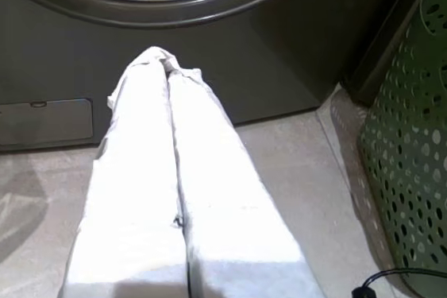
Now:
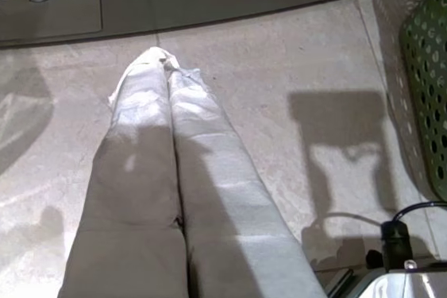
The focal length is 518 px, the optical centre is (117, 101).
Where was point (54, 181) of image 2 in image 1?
[45, 274]
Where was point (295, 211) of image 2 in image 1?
out of view
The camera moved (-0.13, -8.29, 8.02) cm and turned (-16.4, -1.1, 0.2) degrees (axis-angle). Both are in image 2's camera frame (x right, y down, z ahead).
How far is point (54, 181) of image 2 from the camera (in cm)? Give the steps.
Same point in image 1: (45, 274)
Lens distortion: small
With the camera's turn undone = (45, 274) rotated by (16.4, 1.1, -0.2) degrees = (59, 120)
Shift in y = 120 - 181 = -61 px
Pixels from centre = 120 - 101 = 19 px
Depth = (focal length * move down - pixels from centre * move ahead) / shift = (518 * (-8.29) - 19 * 8.02) / (-61) = (-4294.22 - 152.38) / (-61) = -4446.6 / (-61) = 72.9 cm
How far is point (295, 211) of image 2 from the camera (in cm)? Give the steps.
Same point in image 1: out of view, so can't triangulate
Depth ≈ 70.8 cm
